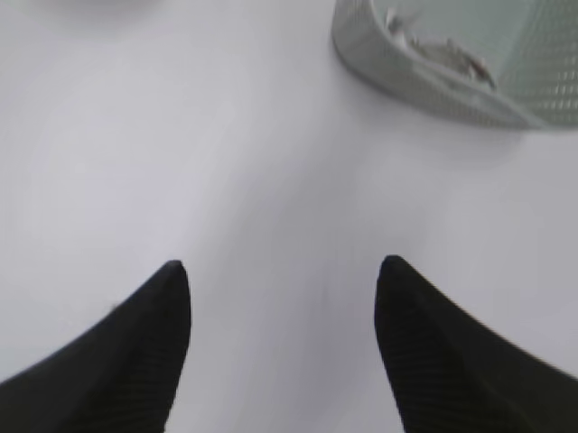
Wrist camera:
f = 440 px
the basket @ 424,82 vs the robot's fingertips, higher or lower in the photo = higher
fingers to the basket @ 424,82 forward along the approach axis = 13 cm
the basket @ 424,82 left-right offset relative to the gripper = 7 cm right
